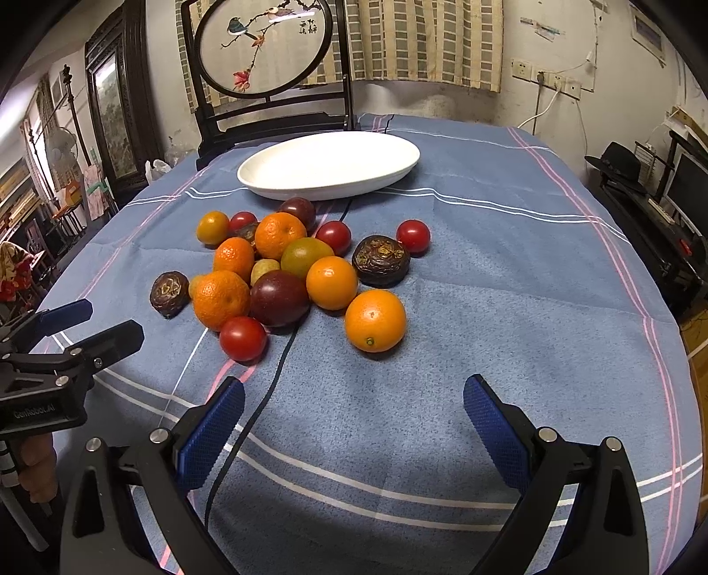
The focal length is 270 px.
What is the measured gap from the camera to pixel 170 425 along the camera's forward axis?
13.4 centimetres

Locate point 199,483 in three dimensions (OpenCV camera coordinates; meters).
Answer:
(-0.048, 0.057, 0.060)

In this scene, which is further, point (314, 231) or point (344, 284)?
point (314, 231)

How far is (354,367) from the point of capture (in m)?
0.163

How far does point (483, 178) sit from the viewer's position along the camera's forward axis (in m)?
0.334

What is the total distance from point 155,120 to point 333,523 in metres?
1.968

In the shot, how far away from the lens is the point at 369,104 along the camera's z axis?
3.124 ft

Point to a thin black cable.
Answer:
[270,389]

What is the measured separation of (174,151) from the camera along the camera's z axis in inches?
48.67

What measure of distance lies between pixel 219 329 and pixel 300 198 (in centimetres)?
14.9

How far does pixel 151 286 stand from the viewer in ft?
0.765

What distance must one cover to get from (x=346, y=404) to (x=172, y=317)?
0.170 metres

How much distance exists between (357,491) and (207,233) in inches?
10.56

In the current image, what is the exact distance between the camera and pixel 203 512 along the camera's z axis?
3.94 inches

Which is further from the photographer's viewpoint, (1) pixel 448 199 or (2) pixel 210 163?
(2) pixel 210 163

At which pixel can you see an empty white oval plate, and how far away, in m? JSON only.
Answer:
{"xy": [328, 165], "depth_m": 0.377}

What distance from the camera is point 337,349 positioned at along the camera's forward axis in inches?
6.79

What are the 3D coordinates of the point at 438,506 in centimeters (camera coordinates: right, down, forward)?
(4.2, 10.4, 10.4)

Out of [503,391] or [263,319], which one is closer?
[503,391]
